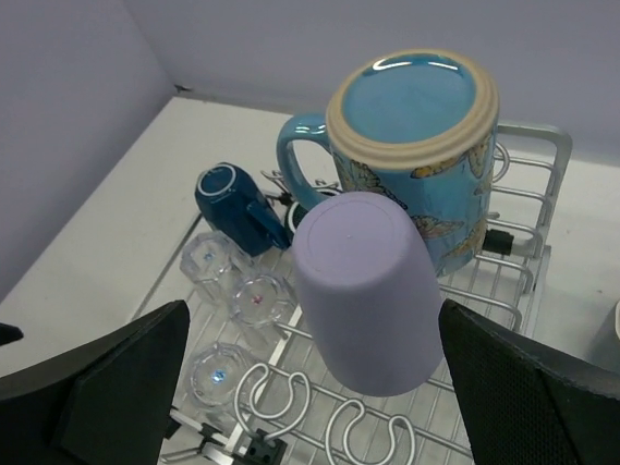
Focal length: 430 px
Which is more close to camera, the point at x=379, y=364 or the tumbler at x=366, y=289? Use a full sentence. Between the tumbler at x=366, y=289 and the point at x=379, y=364, the nearer to the camera turns out to be the tumbler at x=366, y=289.
